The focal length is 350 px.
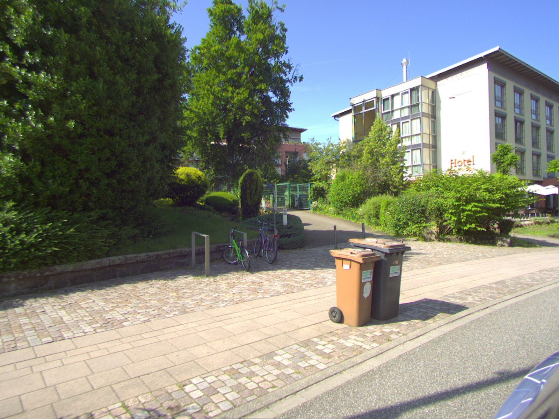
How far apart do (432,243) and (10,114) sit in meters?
13.9

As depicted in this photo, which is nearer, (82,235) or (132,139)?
(82,235)

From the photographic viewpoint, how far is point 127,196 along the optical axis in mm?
8475

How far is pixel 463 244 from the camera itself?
14.0 m

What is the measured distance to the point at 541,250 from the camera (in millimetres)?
13434

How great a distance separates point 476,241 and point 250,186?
10.0 meters

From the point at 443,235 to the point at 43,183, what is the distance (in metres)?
14.9

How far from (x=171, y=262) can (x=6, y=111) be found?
436cm

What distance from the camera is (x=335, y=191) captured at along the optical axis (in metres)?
23.6

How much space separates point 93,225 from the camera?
7.13 meters

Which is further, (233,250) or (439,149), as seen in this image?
(439,149)

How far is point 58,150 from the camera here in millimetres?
6905

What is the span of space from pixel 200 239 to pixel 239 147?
28.3 m

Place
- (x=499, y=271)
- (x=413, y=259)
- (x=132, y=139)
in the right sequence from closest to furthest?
(x=132, y=139), (x=499, y=271), (x=413, y=259)

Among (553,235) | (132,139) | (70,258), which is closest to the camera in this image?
(70,258)

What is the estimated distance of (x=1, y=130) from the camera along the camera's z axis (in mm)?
5958

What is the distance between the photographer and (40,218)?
20.2 ft

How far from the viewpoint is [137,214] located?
939cm

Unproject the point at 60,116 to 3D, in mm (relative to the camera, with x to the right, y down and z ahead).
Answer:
(-4597, -1881, 7003)

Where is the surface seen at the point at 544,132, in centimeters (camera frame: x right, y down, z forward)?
(2844, -799, 3916)

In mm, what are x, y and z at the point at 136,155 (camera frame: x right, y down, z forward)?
(-3336, -1203, 7874)

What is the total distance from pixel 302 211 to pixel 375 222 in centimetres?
920

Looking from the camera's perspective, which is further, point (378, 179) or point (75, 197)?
point (378, 179)
